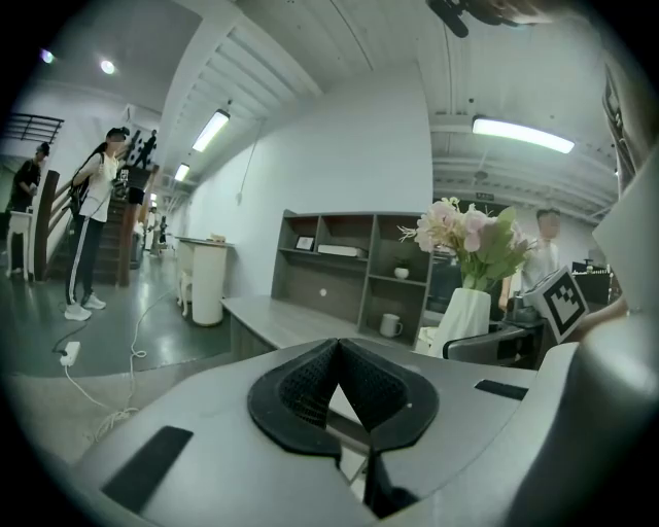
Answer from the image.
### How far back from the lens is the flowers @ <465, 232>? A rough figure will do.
14 centimetres

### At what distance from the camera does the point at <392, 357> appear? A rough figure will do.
8 centimetres

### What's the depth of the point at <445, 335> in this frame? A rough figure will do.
15 centimetres

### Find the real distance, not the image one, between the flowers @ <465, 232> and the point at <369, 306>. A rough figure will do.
66 centimetres

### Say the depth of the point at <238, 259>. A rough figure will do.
154 centimetres

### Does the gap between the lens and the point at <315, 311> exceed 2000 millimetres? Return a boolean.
False

